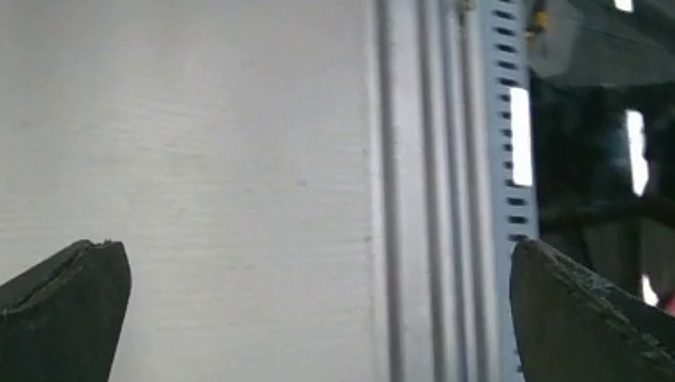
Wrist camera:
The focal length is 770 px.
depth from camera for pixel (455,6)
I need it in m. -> 0.456 m.
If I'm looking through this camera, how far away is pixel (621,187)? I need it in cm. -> 52.2 cm.
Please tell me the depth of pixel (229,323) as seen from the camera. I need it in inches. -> 13.6 in.
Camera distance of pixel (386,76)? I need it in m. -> 0.418 m.
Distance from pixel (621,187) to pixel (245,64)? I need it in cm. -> 28.8 cm.
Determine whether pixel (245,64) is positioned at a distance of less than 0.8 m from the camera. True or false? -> True.
